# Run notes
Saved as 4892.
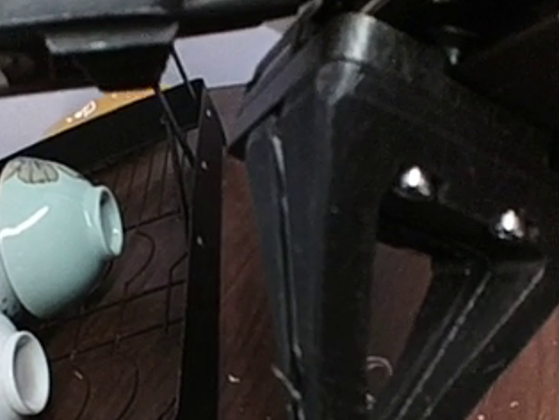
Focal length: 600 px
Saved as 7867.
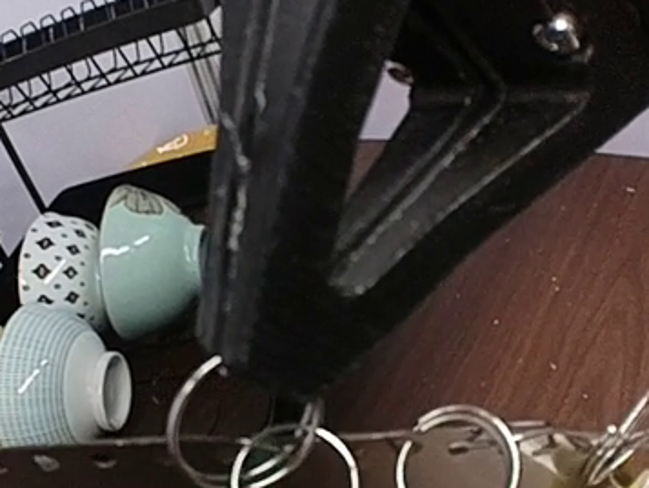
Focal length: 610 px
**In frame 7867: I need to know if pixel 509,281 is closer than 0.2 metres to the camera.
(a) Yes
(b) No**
b

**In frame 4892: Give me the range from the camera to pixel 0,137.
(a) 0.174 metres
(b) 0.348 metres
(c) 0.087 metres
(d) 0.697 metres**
d

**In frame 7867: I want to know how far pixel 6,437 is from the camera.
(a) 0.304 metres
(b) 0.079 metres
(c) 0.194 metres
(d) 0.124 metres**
a

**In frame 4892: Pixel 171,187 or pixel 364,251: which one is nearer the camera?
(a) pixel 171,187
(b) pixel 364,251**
b

